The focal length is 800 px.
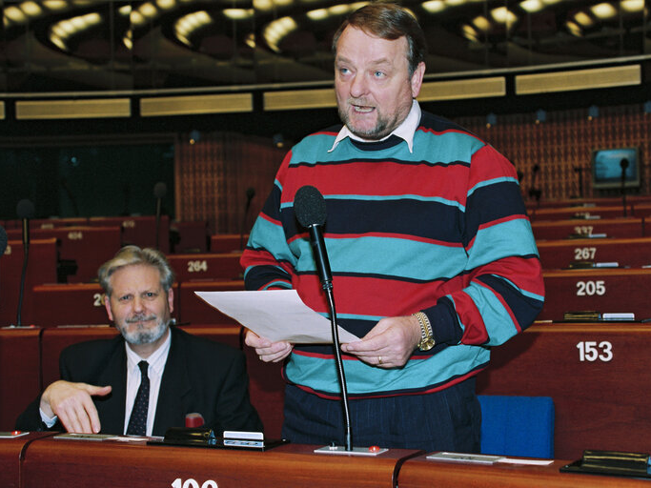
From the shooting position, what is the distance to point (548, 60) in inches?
541

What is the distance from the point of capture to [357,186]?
5.62 feet

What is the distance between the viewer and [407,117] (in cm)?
175

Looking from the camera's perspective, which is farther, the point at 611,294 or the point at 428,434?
the point at 611,294

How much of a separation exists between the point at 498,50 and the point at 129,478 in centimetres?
1364

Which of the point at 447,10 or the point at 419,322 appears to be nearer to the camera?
the point at 419,322

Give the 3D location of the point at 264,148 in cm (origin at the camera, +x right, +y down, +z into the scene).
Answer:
(-126, -198, 1662)

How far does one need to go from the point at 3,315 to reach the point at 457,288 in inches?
195

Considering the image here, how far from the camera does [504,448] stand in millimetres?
2000

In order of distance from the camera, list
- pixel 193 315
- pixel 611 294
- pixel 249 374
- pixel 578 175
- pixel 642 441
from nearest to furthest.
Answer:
pixel 642 441 → pixel 249 374 → pixel 611 294 → pixel 193 315 → pixel 578 175

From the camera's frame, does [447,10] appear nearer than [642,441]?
No

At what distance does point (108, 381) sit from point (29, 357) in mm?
975

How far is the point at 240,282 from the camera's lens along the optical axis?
4.98 metres

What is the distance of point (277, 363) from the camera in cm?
316

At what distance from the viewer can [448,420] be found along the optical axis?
5.35 feet

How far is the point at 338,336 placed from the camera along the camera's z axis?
143 cm

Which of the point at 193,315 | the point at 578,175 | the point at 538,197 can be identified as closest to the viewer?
the point at 193,315

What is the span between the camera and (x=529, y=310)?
1.59 m

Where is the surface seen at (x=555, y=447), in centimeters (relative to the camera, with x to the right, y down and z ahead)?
(80, 71, 280)

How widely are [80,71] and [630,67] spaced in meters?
9.83

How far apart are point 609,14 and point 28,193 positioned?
11611mm

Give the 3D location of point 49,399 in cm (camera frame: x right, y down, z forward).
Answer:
(-68, 38, 198)

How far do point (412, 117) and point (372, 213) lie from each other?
242mm
